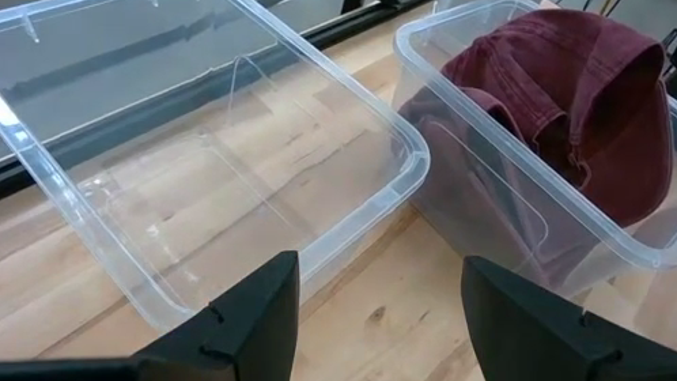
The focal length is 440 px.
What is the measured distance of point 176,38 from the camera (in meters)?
0.363

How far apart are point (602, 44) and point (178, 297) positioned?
37.8cm

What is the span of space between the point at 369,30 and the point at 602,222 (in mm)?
428

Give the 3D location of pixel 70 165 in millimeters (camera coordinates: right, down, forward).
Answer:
(-232, -22, 382)

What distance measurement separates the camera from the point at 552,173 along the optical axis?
0.281 meters

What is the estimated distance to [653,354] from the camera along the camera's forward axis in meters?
0.060

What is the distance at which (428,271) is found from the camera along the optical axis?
1.297ft

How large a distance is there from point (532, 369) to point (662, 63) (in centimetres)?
34.8

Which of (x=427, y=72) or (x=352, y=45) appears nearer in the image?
(x=427, y=72)

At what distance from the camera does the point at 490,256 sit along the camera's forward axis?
0.377 metres

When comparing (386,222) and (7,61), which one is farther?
(386,222)

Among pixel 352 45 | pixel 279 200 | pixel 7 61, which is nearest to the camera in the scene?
pixel 7 61

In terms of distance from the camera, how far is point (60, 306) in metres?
0.316

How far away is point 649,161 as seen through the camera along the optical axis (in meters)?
0.356

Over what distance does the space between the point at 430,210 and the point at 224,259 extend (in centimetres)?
19.0

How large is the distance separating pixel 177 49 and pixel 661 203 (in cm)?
43.0

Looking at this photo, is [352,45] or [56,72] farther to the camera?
[352,45]

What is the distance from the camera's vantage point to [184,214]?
38.1cm

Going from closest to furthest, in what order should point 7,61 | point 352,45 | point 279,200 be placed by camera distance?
point 7,61 < point 279,200 < point 352,45

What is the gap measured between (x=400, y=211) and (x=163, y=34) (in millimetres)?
259

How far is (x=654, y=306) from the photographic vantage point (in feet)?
1.380

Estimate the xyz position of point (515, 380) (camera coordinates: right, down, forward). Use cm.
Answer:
(3.2, 3.4, 7.8)

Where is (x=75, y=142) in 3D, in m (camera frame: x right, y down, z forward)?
(-0.227, -0.042, 0.382)
